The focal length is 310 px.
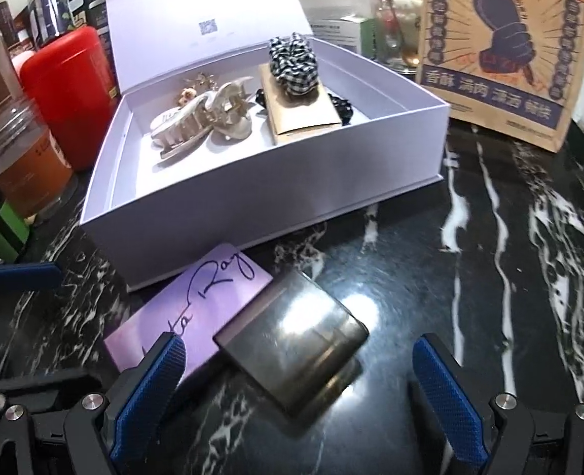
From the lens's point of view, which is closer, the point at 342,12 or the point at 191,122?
the point at 191,122

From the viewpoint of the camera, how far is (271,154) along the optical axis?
14.7cm

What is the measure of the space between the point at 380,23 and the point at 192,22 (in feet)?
0.78

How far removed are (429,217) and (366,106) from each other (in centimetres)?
12.9

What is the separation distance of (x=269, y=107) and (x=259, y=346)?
0.564 ft

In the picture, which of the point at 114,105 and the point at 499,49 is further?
the point at 114,105

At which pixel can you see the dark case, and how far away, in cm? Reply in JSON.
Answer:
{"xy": [293, 351], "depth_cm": 10.2}

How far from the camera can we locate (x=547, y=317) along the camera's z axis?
0.399 feet

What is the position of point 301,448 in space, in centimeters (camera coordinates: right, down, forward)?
(0.4, 8.7, 10.7)

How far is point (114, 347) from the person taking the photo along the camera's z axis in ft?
0.43

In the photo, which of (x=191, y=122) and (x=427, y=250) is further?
(x=191, y=122)

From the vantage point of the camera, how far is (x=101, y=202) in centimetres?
16.6

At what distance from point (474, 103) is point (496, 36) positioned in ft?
0.22

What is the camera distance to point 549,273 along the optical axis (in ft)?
0.45

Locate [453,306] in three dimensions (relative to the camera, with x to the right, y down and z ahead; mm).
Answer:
(81, 34, 139)

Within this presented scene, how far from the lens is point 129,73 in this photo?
272mm

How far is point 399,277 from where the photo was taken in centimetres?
15.6

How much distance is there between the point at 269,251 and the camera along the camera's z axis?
0.18 meters
